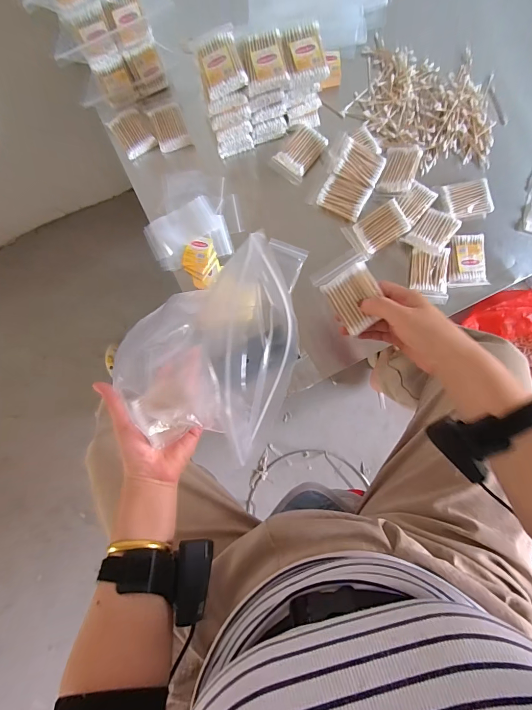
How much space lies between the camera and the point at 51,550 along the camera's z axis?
949 millimetres

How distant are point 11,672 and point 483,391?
129.4 cm

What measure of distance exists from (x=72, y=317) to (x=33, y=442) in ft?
1.217

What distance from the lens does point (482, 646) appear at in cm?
17.7

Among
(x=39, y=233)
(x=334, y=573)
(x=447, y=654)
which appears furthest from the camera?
(x=39, y=233)

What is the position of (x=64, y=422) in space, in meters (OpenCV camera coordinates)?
(-0.587, 0.196, 1.021)

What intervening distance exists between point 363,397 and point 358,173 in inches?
22.93

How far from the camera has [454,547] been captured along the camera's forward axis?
39.4 cm

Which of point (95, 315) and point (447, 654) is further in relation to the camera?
point (95, 315)

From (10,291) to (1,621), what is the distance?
87.9 centimetres

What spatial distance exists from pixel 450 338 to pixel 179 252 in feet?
1.385

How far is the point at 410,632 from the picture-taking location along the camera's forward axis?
18.8 centimetres

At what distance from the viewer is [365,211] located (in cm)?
55.8

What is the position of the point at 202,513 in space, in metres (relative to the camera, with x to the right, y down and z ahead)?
(-0.087, 0.217, 0.481)

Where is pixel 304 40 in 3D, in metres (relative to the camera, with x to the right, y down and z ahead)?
(0.052, -0.423, 0.472)

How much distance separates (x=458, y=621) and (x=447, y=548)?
237 mm

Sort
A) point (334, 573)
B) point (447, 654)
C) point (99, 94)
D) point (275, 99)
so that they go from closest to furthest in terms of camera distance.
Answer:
point (447, 654) → point (334, 573) → point (275, 99) → point (99, 94)

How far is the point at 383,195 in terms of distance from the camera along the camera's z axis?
0.554m

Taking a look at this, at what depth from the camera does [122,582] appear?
32.1 centimetres

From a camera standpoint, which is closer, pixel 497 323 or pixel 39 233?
pixel 497 323

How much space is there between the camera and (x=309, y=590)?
0.310 metres

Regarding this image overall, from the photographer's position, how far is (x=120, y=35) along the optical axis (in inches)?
20.21

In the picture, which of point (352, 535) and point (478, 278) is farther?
point (478, 278)
